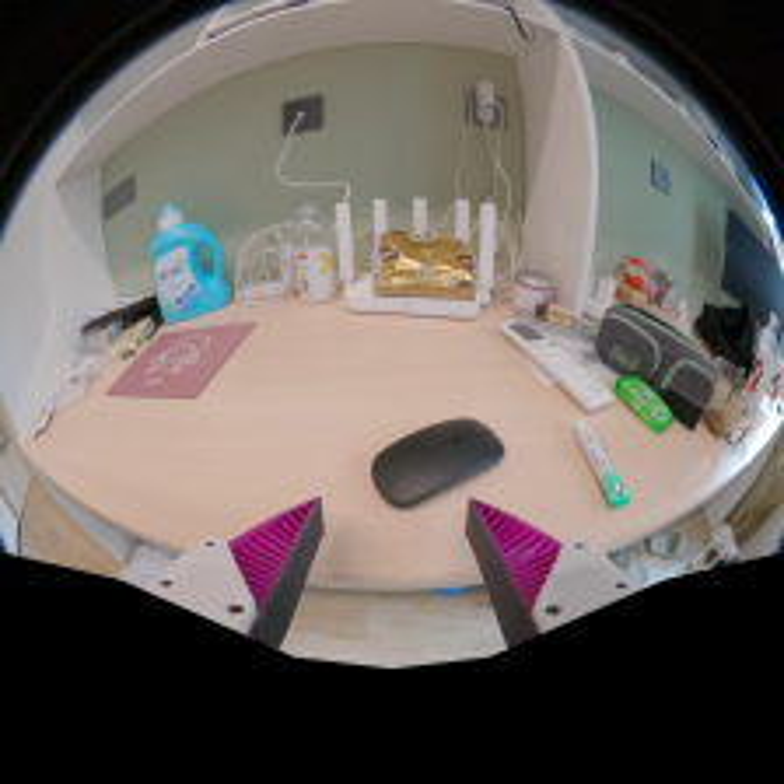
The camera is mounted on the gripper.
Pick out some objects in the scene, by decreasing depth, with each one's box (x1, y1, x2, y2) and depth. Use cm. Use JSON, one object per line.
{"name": "blue detergent bottle", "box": [150, 203, 231, 322], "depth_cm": 52.0}
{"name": "white wifi router", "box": [336, 200, 497, 318], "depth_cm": 47.8}
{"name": "clear plastic bottle", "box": [290, 203, 336, 304], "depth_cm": 47.2}
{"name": "small glass jar", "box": [514, 270, 553, 315], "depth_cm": 43.9}
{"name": "gold foil package", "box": [374, 231, 476, 301], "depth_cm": 42.7}
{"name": "pink mouse pad", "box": [108, 322, 256, 399], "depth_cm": 40.0}
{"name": "white remote control", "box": [500, 318, 616, 410], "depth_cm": 39.1}
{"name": "green packet", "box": [616, 374, 672, 434], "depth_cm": 27.2}
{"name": "white green tube", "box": [574, 420, 630, 508], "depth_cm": 23.8}
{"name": "black computer mouse", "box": [371, 420, 504, 508], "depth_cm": 23.0}

